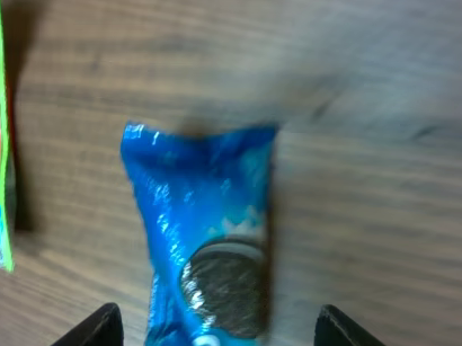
- Could you work out how far sideways the hand must move to line up with the packet at (201, 178)? Tell me briefly.
- 0.006 m to the left, approximately.
- What's the along-axis gap between the gripper tips and the packet at (201, 178)? Tell me briefly.
- The packet at (201, 178) is 0.055 m ahead.
